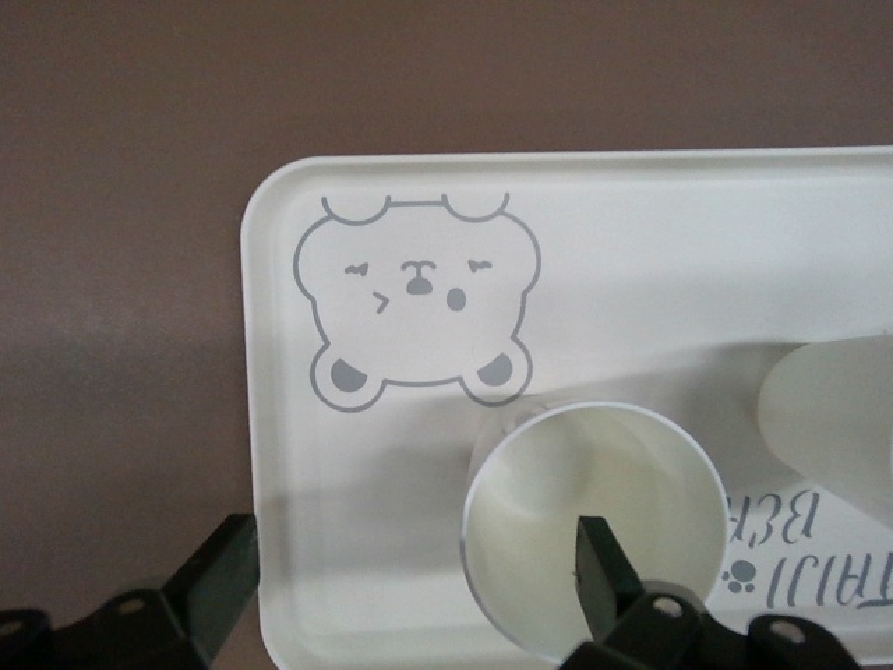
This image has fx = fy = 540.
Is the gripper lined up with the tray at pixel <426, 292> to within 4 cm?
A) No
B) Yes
A)
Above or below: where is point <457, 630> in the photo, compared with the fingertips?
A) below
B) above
A)
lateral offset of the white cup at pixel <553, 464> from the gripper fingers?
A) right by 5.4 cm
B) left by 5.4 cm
A)
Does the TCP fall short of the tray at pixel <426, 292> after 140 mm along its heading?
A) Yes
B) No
B)
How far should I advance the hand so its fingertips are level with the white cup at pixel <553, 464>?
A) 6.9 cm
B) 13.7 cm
A)
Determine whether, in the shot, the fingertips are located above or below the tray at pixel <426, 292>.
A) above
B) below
B)
